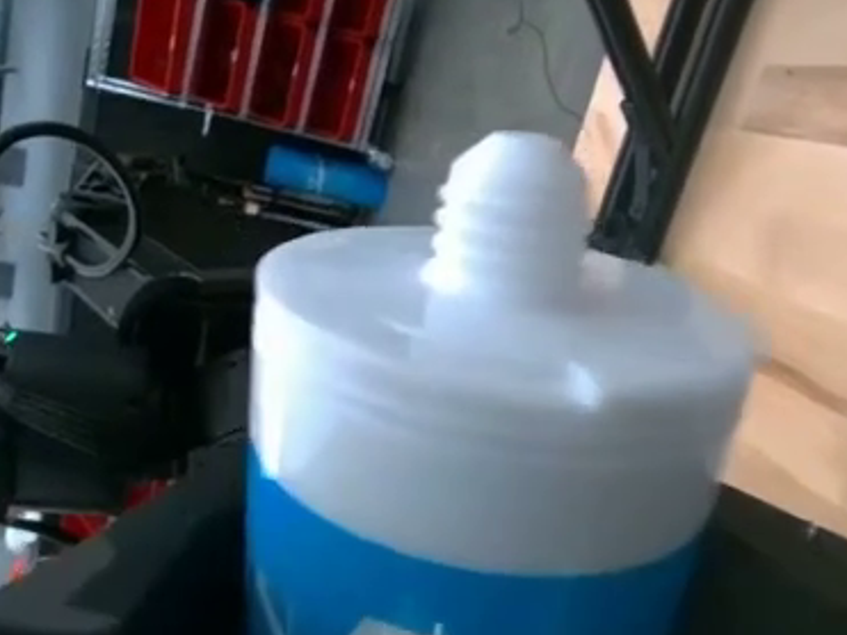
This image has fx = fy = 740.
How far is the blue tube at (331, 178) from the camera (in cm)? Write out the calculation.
Real size: about 69.9 cm
Opposite edges: (265, 164), (385, 191)
Apparent size = sqrt((385 - 265)^2 + (191 - 164)^2) = 123 px
Distance from the camera = focal length * real size / apparent size = 740 * 69.9 / 123 = 420.5 cm
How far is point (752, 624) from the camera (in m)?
0.070
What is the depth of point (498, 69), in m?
3.106
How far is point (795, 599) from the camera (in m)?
0.064
